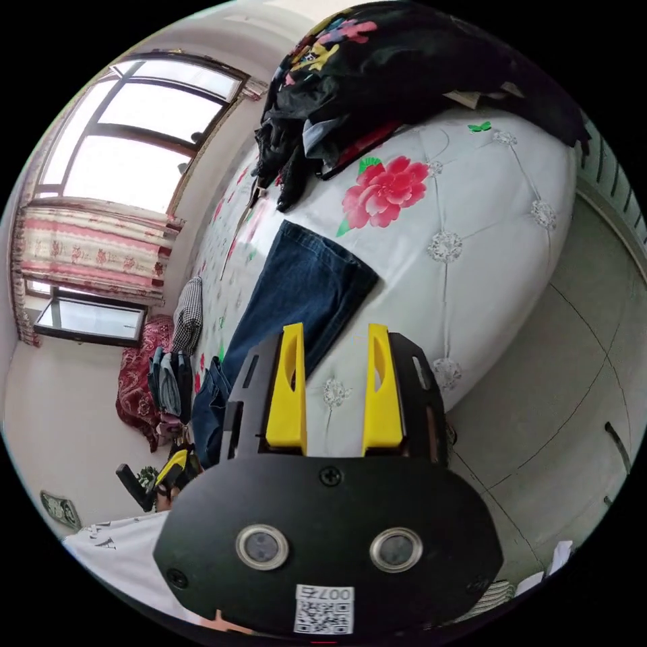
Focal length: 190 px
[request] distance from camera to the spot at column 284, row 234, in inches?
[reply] 13.4 in
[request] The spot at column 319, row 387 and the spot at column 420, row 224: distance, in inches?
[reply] 9.7 in
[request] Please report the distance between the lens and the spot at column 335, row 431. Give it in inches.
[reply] 8.9 in
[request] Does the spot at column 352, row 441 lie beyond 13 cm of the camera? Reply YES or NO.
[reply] YES
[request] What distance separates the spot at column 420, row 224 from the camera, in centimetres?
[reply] 18.3 cm
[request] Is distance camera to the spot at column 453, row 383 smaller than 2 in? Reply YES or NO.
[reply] NO
